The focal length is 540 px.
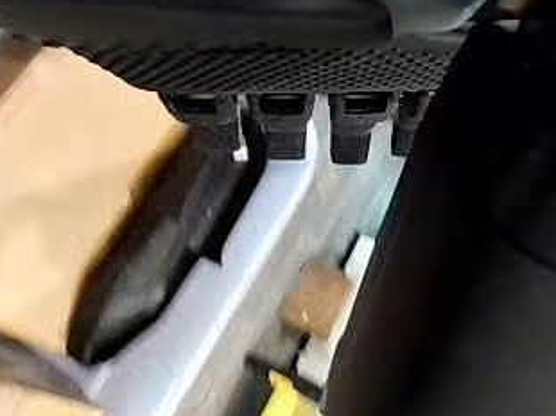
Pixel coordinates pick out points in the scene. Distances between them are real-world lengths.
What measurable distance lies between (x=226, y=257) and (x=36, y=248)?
17.7 centimetres

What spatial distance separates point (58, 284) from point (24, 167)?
10.2 centimetres

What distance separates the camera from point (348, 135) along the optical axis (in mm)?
160

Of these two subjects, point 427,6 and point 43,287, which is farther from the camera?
point 43,287

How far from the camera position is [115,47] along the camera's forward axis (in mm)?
71

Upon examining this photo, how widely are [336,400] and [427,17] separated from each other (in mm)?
52

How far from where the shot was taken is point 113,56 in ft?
0.266

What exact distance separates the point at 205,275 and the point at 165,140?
0.482 feet

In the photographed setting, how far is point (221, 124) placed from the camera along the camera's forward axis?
0.163 m

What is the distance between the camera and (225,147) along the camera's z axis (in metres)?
0.184

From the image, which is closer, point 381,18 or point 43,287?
point 381,18

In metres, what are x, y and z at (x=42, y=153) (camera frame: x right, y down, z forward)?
(-0.171, -0.040, 0.417)

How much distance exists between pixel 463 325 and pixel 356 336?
19mm

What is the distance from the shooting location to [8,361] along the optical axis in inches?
17.60

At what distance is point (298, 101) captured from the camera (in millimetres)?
138

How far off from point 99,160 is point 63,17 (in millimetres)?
408

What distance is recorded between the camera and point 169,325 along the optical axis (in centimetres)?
55.0

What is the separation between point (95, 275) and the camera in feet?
1.570

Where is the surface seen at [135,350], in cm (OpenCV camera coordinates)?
(-13.8, 14.0, 55.2)

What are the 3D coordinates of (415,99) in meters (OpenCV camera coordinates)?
(0.035, -0.027, 0.134)

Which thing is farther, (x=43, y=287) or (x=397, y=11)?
(x=43, y=287)
